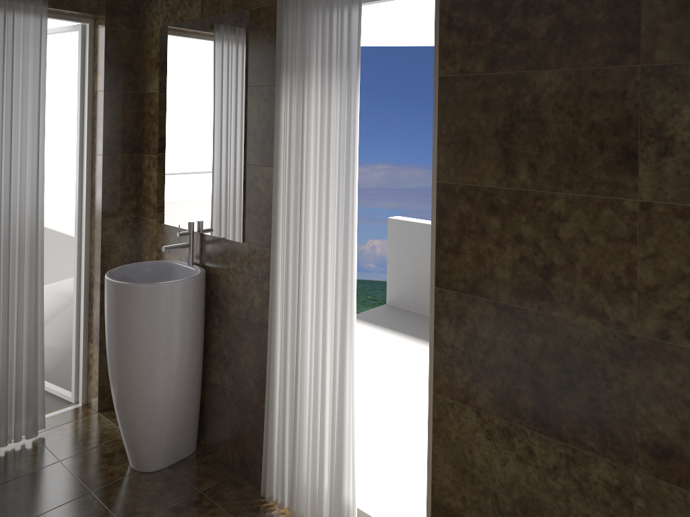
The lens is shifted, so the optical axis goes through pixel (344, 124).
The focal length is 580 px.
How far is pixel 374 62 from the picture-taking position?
16726mm

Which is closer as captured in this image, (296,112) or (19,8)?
(296,112)

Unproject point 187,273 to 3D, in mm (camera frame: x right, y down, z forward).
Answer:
(-781, 740, 2892)

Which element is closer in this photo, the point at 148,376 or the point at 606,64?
the point at 606,64

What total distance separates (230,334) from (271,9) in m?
1.52

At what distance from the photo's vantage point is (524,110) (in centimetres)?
176

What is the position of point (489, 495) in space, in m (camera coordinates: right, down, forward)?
(0.45, 1.16, 1.82)

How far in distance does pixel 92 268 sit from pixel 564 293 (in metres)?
2.64

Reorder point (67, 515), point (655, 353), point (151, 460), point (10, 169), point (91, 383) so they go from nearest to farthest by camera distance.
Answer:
point (655, 353) < point (67, 515) < point (151, 460) < point (10, 169) < point (91, 383)

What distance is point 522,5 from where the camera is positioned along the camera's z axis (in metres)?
1.77

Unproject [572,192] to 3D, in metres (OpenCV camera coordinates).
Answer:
(0.65, 0.19, 1.66)

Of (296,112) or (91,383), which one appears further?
(91,383)

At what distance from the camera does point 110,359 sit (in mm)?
2631

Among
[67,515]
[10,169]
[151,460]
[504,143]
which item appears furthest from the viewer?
[10,169]

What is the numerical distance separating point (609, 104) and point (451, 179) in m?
0.55

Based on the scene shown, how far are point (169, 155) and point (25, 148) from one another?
689 mm

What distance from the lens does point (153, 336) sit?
2569 millimetres

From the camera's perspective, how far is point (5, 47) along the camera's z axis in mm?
2859

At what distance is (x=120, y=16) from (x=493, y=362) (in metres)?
2.65

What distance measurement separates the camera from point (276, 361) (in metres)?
2.46

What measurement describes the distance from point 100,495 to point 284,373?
99 cm

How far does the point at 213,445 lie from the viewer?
2.82m

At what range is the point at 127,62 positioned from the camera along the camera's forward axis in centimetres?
333
